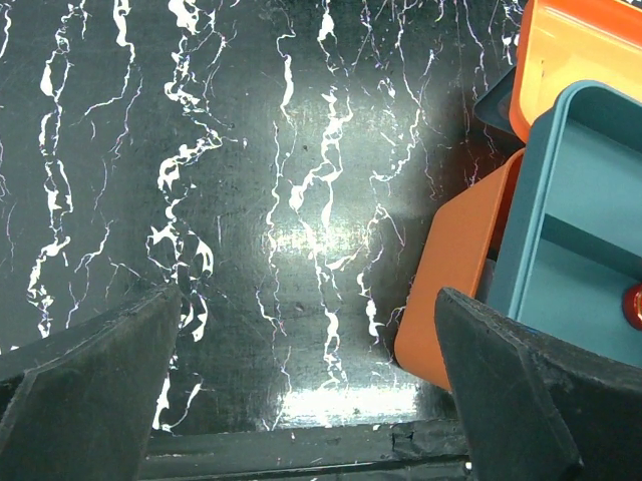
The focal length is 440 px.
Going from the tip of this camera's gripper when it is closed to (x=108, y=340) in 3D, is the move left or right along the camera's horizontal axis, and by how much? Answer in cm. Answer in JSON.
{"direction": "left", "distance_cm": 4.3}

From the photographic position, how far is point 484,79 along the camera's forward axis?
0.407 meters

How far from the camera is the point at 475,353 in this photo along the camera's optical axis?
0.371 feet

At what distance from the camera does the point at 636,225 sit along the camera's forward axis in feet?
0.792

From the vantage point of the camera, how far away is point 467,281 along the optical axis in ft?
0.863

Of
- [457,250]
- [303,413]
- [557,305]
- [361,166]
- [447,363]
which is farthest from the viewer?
[361,166]

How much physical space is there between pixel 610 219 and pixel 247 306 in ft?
0.816

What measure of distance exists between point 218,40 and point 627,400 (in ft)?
1.295

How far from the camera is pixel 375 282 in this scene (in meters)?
0.360

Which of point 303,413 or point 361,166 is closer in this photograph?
point 303,413

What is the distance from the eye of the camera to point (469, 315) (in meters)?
0.118

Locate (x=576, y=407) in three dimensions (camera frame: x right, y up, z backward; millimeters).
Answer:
(42, -28, -71)

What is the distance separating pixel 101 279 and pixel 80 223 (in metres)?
0.047

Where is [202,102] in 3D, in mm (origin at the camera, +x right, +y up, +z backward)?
(-100, 116, -365)

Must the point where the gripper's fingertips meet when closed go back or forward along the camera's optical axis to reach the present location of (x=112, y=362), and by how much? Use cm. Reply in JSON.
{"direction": "back", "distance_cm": 5.1}

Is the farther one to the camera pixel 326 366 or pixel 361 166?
pixel 361 166

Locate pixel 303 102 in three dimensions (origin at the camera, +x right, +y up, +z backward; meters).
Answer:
(-0.015, 0.120, -0.377)

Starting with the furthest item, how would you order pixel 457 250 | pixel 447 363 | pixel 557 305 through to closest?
pixel 457 250 → pixel 557 305 → pixel 447 363

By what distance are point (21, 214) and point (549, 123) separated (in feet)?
1.202

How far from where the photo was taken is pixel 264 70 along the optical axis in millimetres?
377

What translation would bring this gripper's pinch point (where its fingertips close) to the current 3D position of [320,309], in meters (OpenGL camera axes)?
(0.005, -0.036, -0.201)

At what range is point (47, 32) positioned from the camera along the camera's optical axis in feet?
1.168

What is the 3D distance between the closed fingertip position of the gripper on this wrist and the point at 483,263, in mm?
148

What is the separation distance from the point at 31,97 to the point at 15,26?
6.5cm

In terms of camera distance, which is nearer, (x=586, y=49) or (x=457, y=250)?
(x=457, y=250)

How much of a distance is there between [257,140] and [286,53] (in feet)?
0.282

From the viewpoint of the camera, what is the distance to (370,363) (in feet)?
1.144
